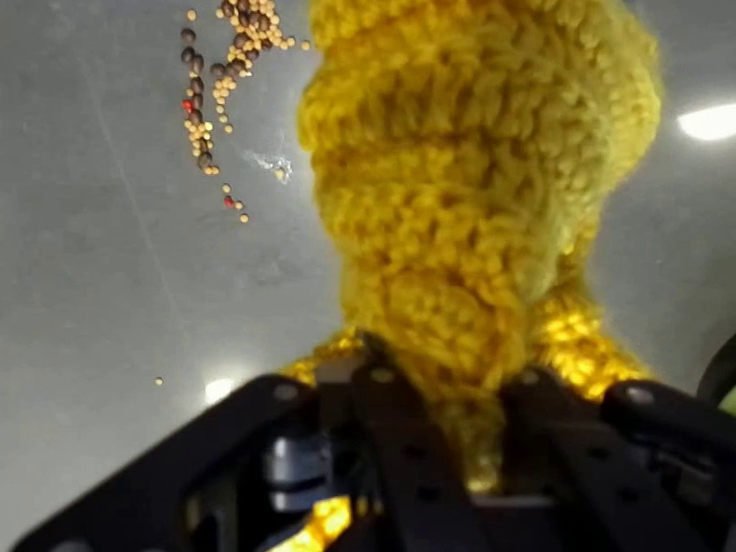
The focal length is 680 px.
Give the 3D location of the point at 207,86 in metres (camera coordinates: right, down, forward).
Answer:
(-0.107, -0.128, 0.450)

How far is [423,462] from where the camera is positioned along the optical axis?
96 millimetres

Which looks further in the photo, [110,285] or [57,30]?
[110,285]

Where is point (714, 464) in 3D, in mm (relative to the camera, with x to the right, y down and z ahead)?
(54, 30, 114)

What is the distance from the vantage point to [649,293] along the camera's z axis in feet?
1.62

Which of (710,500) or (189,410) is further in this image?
(189,410)

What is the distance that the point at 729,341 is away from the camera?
0.51 m

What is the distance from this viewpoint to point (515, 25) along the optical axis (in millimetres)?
137

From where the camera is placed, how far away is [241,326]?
1.748 feet

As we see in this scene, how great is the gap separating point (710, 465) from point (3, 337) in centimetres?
57.3

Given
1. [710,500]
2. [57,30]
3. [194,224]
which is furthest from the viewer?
[194,224]

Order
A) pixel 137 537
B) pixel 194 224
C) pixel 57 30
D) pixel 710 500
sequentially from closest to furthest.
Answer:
pixel 137 537 < pixel 710 500 < pixel 57 30 < pixel 194 224

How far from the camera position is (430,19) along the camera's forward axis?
5.43 inches

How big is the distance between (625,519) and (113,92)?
1.480ft

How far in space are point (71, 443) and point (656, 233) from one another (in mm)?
513

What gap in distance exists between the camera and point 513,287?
129 millimetres

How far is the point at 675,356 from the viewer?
51.3 cm

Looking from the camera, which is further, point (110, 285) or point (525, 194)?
point (110, 285)

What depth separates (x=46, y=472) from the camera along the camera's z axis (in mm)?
620

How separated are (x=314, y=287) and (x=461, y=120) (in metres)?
0.39

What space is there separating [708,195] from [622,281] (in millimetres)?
75

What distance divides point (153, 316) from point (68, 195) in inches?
4.55

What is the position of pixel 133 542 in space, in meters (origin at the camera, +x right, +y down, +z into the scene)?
(-0.029, 0.033, 0.082)
